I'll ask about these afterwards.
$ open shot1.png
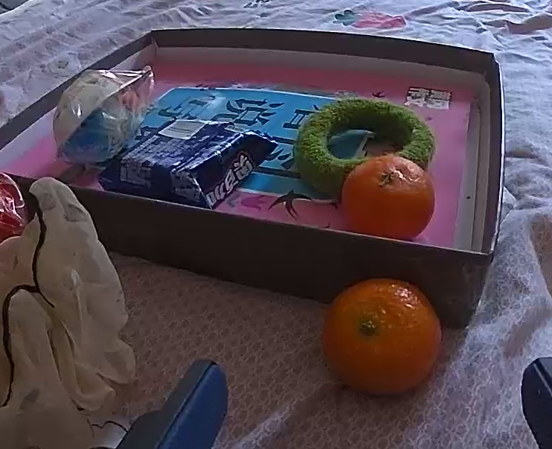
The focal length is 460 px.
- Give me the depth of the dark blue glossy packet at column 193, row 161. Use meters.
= 0.208
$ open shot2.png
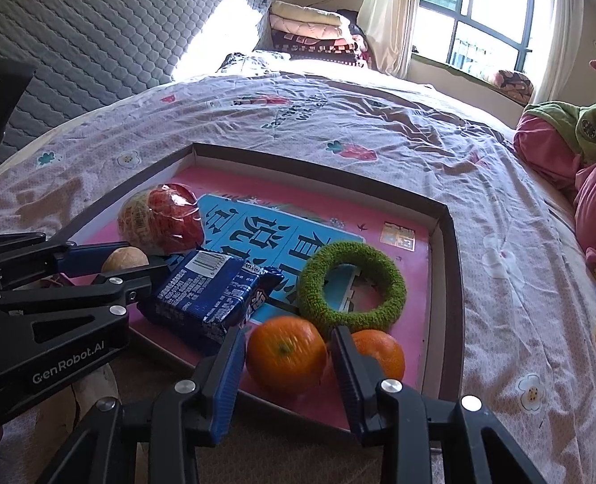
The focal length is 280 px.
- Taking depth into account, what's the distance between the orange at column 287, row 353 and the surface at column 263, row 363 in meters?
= 0.012
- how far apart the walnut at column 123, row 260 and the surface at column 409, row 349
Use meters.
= 0.182
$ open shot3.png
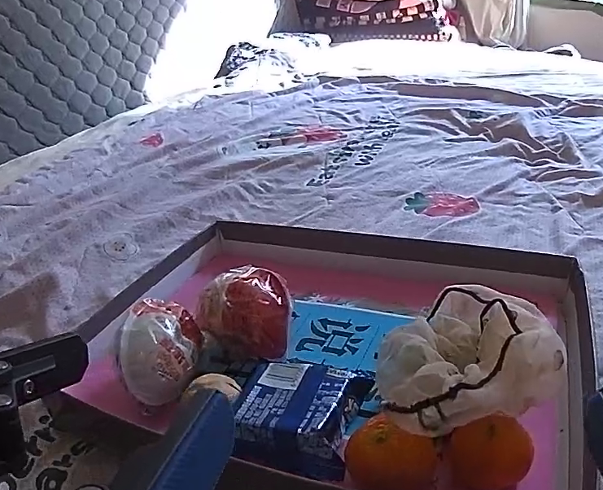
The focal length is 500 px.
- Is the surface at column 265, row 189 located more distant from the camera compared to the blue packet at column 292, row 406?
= Yes.
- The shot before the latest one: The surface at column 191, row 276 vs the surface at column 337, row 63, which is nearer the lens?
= surface at column 191, row 276
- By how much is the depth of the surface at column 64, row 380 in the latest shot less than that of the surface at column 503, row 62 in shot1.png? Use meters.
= 0.193
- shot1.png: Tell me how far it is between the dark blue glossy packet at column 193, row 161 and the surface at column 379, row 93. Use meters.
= 0.161
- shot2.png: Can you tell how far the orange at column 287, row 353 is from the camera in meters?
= 0.114
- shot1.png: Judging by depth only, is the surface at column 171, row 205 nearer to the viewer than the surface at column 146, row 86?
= Yes.
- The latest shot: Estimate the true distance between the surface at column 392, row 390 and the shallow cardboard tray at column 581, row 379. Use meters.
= 0.116
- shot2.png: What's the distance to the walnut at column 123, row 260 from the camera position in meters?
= 0.137
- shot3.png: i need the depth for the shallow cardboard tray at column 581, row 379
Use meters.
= 0.233
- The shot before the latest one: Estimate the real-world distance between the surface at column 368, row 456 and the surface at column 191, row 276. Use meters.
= 0.143
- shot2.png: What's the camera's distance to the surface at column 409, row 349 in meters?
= 0.152
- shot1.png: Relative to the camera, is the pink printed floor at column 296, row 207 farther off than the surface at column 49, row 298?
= Yes.
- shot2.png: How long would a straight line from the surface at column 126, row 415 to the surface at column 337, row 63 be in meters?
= 1.946
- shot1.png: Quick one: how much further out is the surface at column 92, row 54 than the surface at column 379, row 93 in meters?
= 0.116
